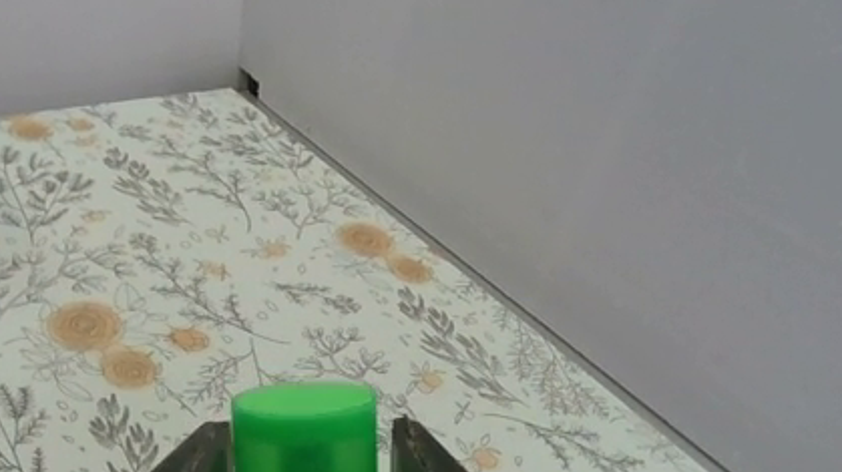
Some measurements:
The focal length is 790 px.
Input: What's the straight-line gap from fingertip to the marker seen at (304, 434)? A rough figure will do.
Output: 21mm.
